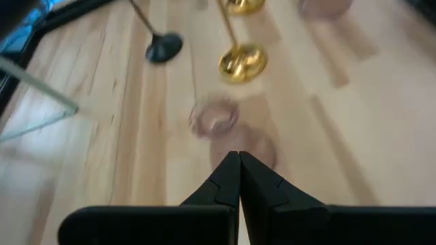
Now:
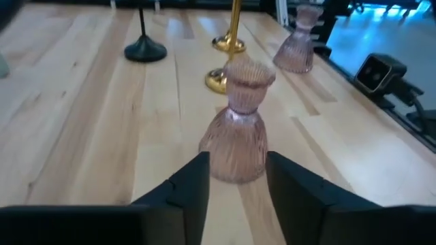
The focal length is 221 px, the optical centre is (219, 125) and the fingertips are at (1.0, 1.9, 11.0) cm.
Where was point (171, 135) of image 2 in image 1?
[191, 148]
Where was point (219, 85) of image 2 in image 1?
[230, 76]
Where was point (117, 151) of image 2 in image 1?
[153, 174]
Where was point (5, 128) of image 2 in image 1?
[85, 163]
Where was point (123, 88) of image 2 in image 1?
[151, 101]
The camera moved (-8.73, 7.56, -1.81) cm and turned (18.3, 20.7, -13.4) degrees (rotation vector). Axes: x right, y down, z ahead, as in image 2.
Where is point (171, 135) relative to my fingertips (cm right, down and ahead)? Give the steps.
Match in image 1: (191, 148)
Lens distortion: small
With the camera's turn undone = (191, 148) rotated by (-18.3, -20.7, 13.4) degrees = (79, 213)
Parallax in x = 79 - 171 = -92 px
Pixels from centre = 79 - 219 = -140 px
Depth = (focal length * move right - pixels from centre * move ahead) / parallax = (221 * (-8.73) - (-140) * (-1.81)) / (-92) = (-1929.33 - 253.4) / (-92) = -2182.73 / (-92) = 23.7 cm
Right of the camera = (x - centre x) * depth / focal length = (171 - 219) * 23.7 / 221 = -5.1 cm
Down from the camera = (y - centre y) * depth / focal length = (135 - 125) * 23.7 / 221 = 1.1 cm
From the fingertips = (right, down, depth) - fingertips = (-5.1, 1.1, 23.7) - (1.0, 1.9, 11.0) = (-6.1, -0.8, 12.7) cm
Between the fingers? no
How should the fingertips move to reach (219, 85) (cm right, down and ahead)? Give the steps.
Match in image 1: (230, 76)
Lens distortion: small
With the camera's turn undone = (230, 76) rotated by (-18.3, -20.7, 13.4) degrees = (152, 141)
Parallax in x = 152 - 219 = -67 px
Pixels from centre = 152 - 219 = -67 px
Depth = (focal length * move right - pixels from centre * move ahead) / parallax = (221 * (-8.73) - (-67) * (-1.81)) / (-67) = (-1929.33 - 121.27) / (-67) = -2050.6 / (-67) = 30.6 cm
Right of the camera = (x - centre x) * depth / focal length = (219 - 219) * 30.6 / 221 = 0.0 cm
Down from the camera = (y - centre y) * depth / focal length = (85 - 125) * 30.6 / 221 = -5.5 cm
From the fingertips = (right, down, depth) - fingertips = (0.0, -5.5, 30.6) - (1.0, 1.9, 11.0) = (-1.0, -7.4, 19.6) cm
Between the fingers? no
